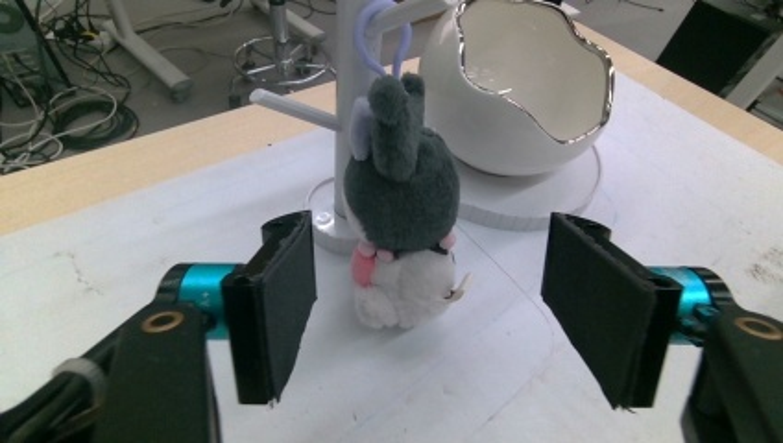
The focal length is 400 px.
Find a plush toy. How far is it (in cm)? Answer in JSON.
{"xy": [401, 187], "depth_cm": 17.0}
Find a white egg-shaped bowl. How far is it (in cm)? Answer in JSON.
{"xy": [517, 76], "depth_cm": 31.5}
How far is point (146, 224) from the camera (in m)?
0.25
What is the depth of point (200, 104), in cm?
134.2
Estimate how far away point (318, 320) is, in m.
0.22
